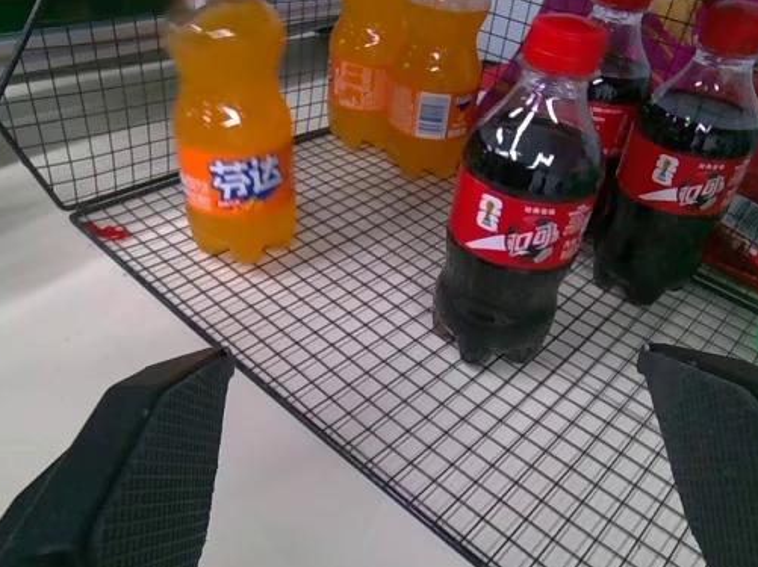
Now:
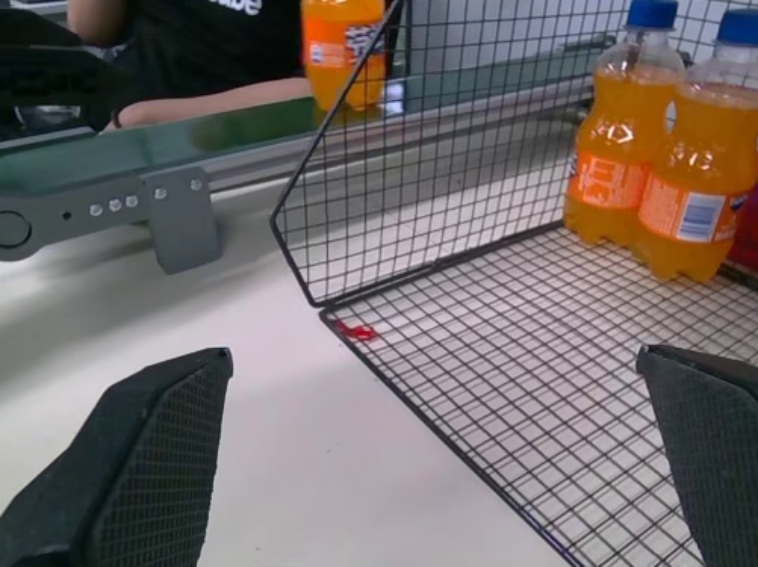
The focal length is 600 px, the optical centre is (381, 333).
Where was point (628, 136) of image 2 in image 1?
[374, 41]
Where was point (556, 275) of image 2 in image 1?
[321, 179]
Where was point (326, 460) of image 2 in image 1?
[63, 347]
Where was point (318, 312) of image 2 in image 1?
[68, 215]
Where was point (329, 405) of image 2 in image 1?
[71, 299]
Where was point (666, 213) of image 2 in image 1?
[405, 113]
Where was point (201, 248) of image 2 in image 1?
out of view
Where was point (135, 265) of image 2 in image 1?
out of view
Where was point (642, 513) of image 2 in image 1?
[358, 366]
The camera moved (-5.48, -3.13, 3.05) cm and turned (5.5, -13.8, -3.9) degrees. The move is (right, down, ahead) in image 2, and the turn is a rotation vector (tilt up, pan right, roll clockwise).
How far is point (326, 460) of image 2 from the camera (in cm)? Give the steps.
In image 1: (63, 347)
Lens distortion: small
Without the rotation = (63, 347) rotated by (-5.5, 13.8, 3.9) degrees = (227, 386)
Shift in x = 227 - 326 = -99 px
Pixels from centre = 227 - 381 = -154 px
Depth = (focal length × move right - pixels from centre × move ahead) / shift = (600 × (-5.48) - (-154) × 3.05) / (-99) = (-3288 - (-469.7)) / (-99) = -2818.3 / (-99) = 28.5 cm
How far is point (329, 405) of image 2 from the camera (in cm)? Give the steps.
In image 1: (71, 299)
Lens distortion: small
Without the rotation = (71, 299) rotated by (-5.5, 13.8, 3.9) degrees = (238, 343)
Shift in x = 238 - 329 = -91 px
Pixels from centre = 238 - 381 = -143 px
Depth = (focal length × move right - pixels from centre × move ahead) / shift = (600 × (-5.48) - (-143) × 3.05) / (-91) = (-3288 - (-436.15)) / (-91) = -2851.85 / (-91) = 31.3 cm
